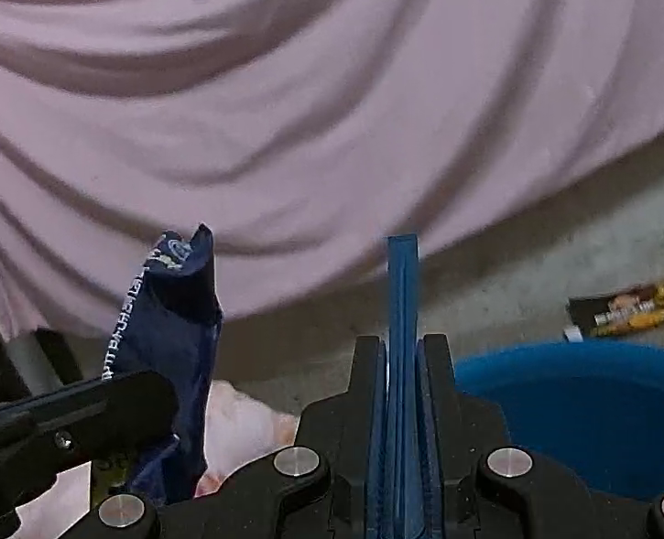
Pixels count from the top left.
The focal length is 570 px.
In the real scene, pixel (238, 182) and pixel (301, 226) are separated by 14.5 centimetres, point to point.
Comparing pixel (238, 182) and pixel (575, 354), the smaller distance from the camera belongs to pixel (575, 354).
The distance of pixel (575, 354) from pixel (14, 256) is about 122.8 centimetres.
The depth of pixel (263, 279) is 107.4 centimetres.
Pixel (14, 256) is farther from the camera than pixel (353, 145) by 19.0 centimetres.
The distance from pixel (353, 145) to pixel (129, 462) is 86.6 centimetres.
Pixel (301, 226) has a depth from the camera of 102.5 centimetres.
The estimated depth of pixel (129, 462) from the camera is 15.0 centimetres.
